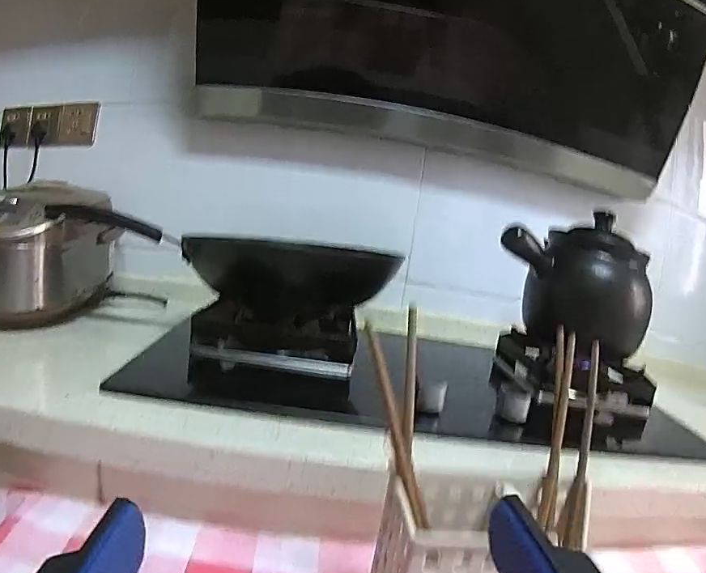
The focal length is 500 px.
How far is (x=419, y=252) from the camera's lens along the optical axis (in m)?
0.98

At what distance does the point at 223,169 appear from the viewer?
0.94 meters

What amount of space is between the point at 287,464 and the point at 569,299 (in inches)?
18.21

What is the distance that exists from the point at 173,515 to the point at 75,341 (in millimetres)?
319

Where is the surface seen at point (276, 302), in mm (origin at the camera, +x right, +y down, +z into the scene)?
(-95, 19, 619)

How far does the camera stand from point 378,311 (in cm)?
98.0

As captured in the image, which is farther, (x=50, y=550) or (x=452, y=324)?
(x=452, y=324)

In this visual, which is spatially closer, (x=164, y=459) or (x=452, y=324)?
(x=164, y=459)

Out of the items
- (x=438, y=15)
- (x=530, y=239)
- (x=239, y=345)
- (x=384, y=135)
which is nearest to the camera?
(x=239, y=345)

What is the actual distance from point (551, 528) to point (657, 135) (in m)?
0.83

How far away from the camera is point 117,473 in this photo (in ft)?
1.33

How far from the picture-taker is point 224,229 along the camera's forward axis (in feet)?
3.13

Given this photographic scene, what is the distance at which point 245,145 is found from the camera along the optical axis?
93.7 cm

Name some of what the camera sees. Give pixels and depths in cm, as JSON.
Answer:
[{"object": "rice cooker", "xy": [20, 262], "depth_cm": 58.9}, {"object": "black clay pot", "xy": [587, 286], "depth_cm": 64.4}, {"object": "wok", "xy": [295, 270], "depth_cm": 58.1}]

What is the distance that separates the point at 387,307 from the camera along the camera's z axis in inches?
39.12

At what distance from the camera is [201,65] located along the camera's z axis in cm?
78.3

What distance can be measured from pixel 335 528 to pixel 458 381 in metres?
0.31

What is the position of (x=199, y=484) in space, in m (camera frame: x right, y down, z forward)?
(-0.136, 0.173, 0.404)
